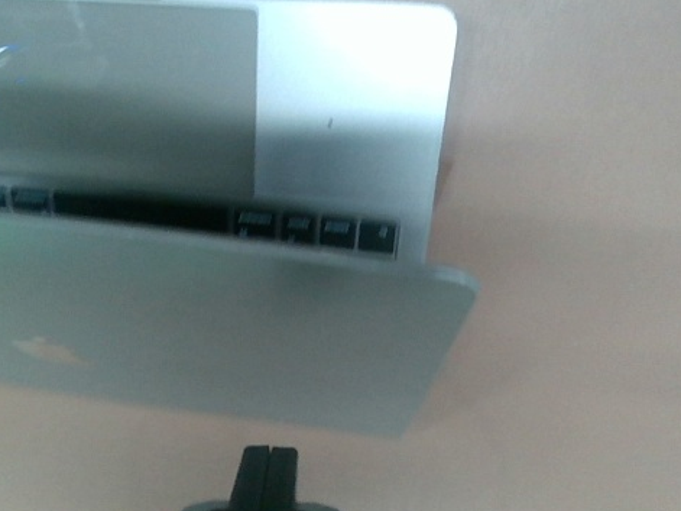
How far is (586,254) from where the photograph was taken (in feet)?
0.883

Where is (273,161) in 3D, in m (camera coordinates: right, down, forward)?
(-0.031, -0.043, 0.259)

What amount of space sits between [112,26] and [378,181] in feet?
0.448

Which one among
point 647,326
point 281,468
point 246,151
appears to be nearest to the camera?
point 281,468

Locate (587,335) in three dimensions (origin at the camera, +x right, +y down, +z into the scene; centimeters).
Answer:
(12.3, 4.0, 28.2)

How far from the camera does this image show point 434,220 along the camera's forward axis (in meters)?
0.270

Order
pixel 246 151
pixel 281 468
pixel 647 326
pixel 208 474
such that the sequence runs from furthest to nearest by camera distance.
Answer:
pixel 208 474 → pixel 647 326 → pixel 246 151 → pixel 281 468

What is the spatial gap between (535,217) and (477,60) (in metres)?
0.076

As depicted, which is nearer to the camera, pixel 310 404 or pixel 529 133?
pixel 529 133

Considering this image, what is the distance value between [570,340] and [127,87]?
245 millimetres

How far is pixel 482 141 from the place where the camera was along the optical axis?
256 millimetres

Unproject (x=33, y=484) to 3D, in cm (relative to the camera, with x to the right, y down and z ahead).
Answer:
(-19.8, 14.8, 34.4)

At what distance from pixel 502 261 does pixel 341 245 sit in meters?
0.078

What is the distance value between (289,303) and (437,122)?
0.101 metres

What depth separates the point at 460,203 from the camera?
26.6 cm

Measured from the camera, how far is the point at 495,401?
29.9 centimetres

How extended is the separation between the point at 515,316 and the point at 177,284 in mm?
164

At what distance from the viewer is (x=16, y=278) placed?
24.4 cm

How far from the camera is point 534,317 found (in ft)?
0.924

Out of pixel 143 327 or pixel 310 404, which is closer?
pixel 143 327

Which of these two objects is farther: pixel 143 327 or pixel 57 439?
pixel 57 439

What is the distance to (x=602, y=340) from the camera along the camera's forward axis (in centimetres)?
28.3

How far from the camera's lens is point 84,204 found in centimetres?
27.3
